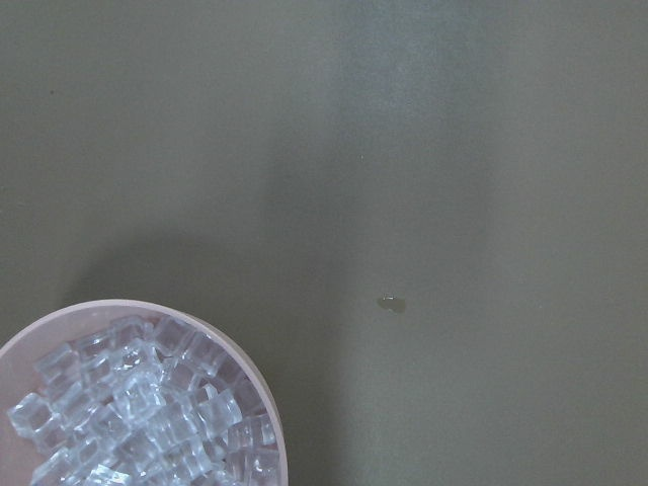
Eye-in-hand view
[request] What depth does the camera see point (587, 265) at?
[reply] 0.351m
[request] i need the depth for point (585, 257)
[reply] 0.352m
[request] how far away is point (386, 111) from the camera in this shot
[reply] 0.367m
[request] Find the distance between point (24, 154) and the camera.
[reply] 0.386m
[request] For this image, determine the depth of point (308, 403).
[reply] 0.361m
[request] Estimate the true distance between point (24, 154) and point (386, 111).
[reply] 0.298m
[request] Please tell me the depth of point (332, 316) as seen from the camera.
[reply] 0.363m
